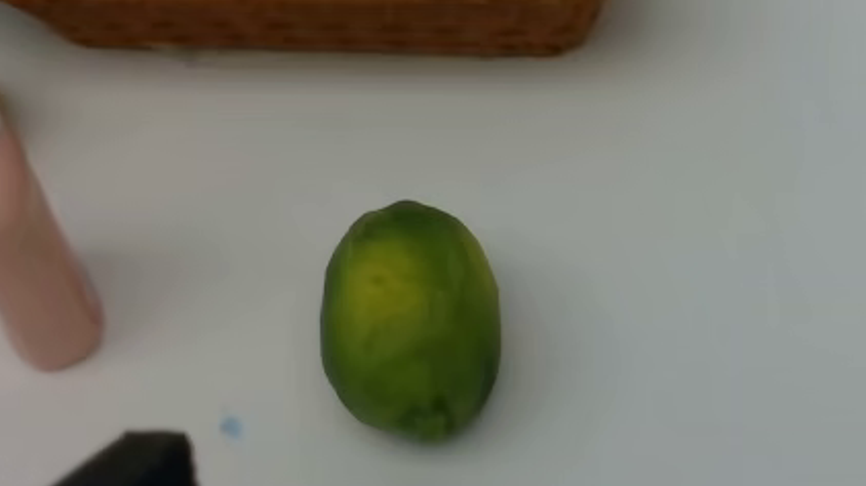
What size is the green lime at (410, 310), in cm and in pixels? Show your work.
Physical size ≈ 7.9 cm
Edges: (410, 201), (410, 439)
Size in pixels = 439 − 201 = 238 px
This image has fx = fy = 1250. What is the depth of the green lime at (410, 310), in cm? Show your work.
Depth = focal length × physical size ÷ size in pixels = 1250 × 7.9 ÷ 238 = 41.5 cm
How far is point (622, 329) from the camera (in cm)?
45.5
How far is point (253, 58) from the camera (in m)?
0.55
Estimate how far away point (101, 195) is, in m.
0.50
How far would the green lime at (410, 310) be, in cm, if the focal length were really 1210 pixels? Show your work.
Depth = focal length × physical size ÷ size in pixels = 1210 × 7.9 ÷ 238 = 40.2 cm
